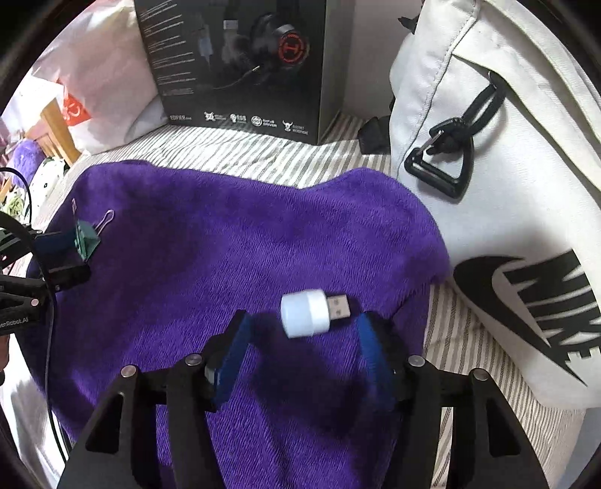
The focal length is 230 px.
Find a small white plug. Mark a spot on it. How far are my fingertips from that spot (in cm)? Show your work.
Where the fingertips would meet: pixel (307, 319), depth ≈ 12.9 cm
Small white plug: pixel (307, 313), depth ≈ 10.8 cm
Ahead = object depth − fingertip depth = 10.8 − 12.9 = -2.1 cm
Right of the fingertips ≈ 0.0 cm
Down from the fingertips ≈ -0.9 cm
Total distance = √(ahead² + right² + down²) = √((-2.1)² + 0.0² + (-0.9)²) = 2.3 cm
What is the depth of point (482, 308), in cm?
10.7
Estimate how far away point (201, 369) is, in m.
0.070
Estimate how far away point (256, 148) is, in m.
0.205
